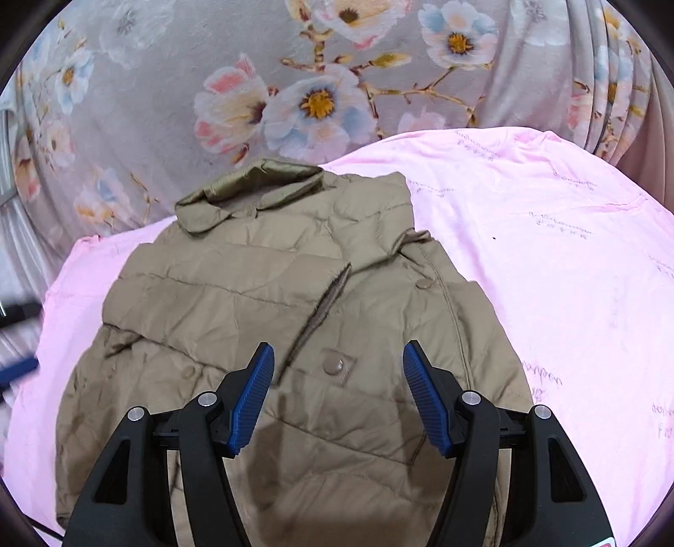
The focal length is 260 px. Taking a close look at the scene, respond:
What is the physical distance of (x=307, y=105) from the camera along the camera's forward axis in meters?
0.408

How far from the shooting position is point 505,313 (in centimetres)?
17.8

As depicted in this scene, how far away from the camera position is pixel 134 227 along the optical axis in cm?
55.7

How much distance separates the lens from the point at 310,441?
116mm

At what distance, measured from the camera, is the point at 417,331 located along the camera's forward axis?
6.25 inches

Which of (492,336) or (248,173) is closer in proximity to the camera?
(492,336)

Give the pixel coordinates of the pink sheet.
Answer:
[568,274]

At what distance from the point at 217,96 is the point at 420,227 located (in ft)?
1.445

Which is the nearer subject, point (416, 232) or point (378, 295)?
point (378, 295)

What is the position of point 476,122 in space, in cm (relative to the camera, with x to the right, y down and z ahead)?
(29.1, -33.9, 41.8)

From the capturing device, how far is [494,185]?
33.6 cm

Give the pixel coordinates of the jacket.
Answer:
[261,295]

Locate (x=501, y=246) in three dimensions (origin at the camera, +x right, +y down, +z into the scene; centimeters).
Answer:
(17.1, -3.8, 23.4)

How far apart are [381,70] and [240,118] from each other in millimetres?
284

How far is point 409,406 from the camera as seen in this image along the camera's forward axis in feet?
0.404

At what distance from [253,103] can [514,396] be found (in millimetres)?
555

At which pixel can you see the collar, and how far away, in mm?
[248,189], 403 mm

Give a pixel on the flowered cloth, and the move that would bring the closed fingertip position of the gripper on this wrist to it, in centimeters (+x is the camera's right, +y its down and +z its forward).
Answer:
(211, 83), offset (-23.9, -40.8, 20.5)

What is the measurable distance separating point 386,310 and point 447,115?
472 millimetres

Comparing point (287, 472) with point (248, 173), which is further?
point (248, 173)

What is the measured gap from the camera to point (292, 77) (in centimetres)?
35.8
